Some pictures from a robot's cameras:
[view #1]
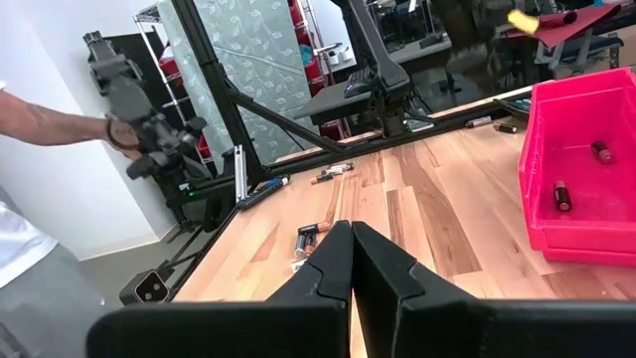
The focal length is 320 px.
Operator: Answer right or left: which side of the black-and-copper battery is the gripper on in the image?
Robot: Left.
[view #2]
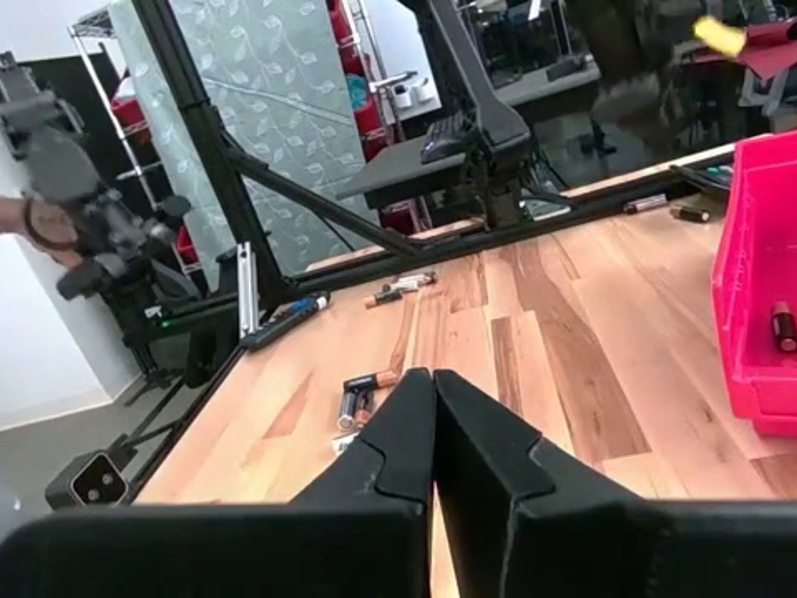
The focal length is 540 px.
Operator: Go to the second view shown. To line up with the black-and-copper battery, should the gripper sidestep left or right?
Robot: Right.
